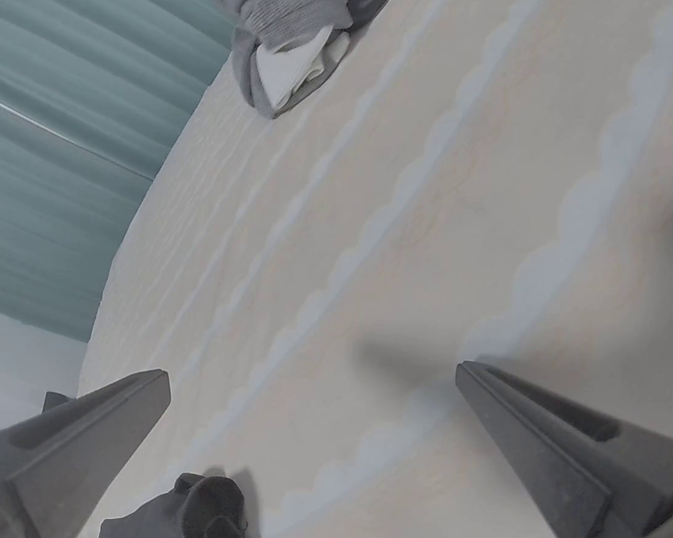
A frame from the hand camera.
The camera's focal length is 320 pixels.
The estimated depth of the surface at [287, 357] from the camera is seventeen centimetres.
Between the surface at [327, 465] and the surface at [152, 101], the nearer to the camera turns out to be the surface at [327, 465].
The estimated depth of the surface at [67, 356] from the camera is one hundred ninety-one centimetres.
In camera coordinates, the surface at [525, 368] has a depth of nine centimetres.
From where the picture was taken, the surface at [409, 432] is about eleven centimetres away.
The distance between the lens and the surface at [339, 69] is twenty-four centimetres.
